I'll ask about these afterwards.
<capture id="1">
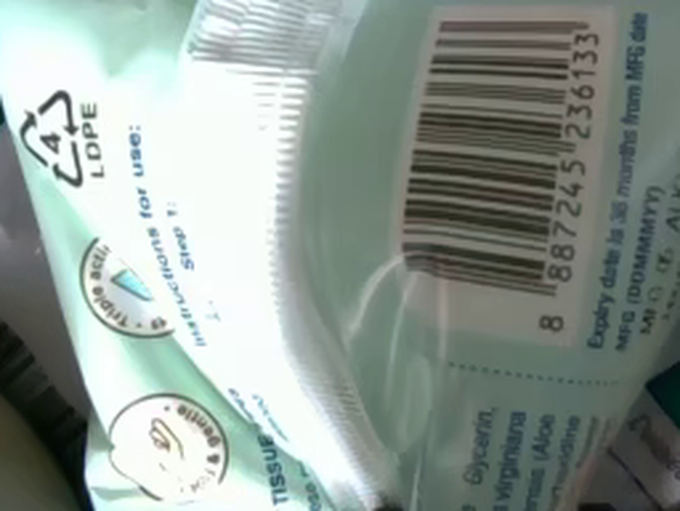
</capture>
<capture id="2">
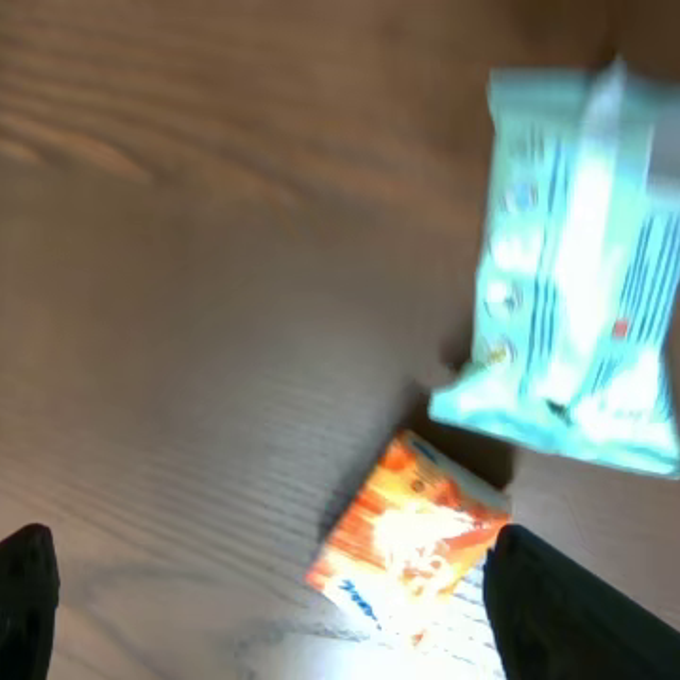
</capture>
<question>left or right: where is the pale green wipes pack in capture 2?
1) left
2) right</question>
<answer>2</answer>
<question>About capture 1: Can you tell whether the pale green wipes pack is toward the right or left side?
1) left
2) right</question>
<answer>2</answer>
